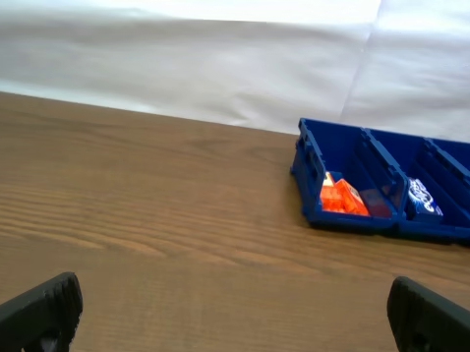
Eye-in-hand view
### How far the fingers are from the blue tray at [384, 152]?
36.9 centimeters

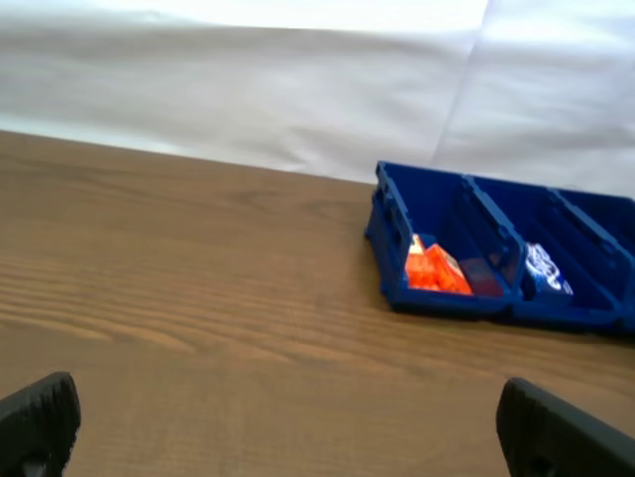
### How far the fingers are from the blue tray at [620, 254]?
39.8 centimeters

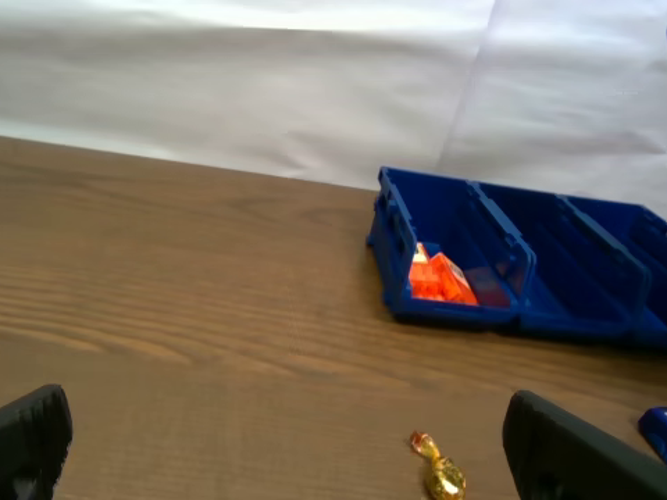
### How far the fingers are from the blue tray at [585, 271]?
42.5 centimeters

